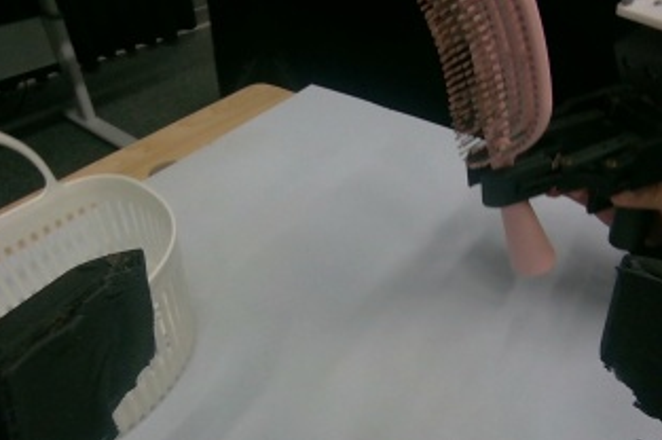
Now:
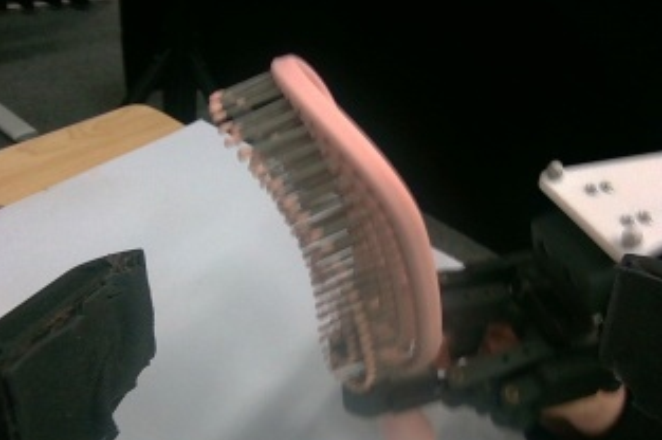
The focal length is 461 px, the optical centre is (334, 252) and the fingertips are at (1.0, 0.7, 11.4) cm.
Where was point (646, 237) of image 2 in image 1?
out of view
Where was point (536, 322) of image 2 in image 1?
[627, 125]
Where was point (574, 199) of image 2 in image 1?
[645, 11]
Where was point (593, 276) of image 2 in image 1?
out of view
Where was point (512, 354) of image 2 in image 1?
[609, 143]
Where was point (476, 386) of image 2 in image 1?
[583, 167]
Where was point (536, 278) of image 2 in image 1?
[627, 89]
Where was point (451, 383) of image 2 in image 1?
[562, 167]
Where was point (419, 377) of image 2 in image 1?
[538, 163]
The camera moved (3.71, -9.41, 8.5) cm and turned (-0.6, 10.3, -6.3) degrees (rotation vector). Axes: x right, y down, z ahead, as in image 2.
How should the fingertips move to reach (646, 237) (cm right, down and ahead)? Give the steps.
Same point in image 1: out of view, so can't triangulate
Estimated depth ≈ 16.7 cm
Right of the camera = (x - centre x) · depth / focal length = (646 - 334) · 16.7 / 461 = 11.3 cm
Down from the camera = (y - centre y) · depth / focal length = (237 - 252) · 16.7 / 461 = -0.5 cm
Offset = (right, down, depth) - fingertips = (11.3, -0.5, 16.7) - (1.0, 0.7, 11.4) = (10.3, -1.2, 5.3) cm
Between the fingers? no
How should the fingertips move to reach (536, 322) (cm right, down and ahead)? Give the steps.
Same point in image 1: (627, 125)
Lens distortion: small
With the camera's turn undone = (627, 125) rotated by (0.6, -10.3, 6.3) degrees = (533, 157)
Disparity in y = 157 - 322 = -165 px
Pixels from centre = 157 - 252 = -95 px
Depth = (focal length · move down - pixels from centre · move ahead) / disparity = (461 · (-9.41) - (-95) · 8.5) / (-165) = (-4338.01 - (-807.5)) / (-165) = -3530.51 / (-165) = 21.4 cm
Right of the camera = (x - centre x) · depth / focal length = (536 - 334) · 21.4 / 461 = 9.4 cm
Down from the camera = (y - centre y) · depth / focal length = (322 - 252) · 21.4 / 461 = 3.2 cm
Offset = (right, down, depth) - fingertips = (9.4, 3.2, 21.4) - (1.0, 0.7, 11.4) = (8.4, 2.5, 10.0) cm
Between the fingers? no
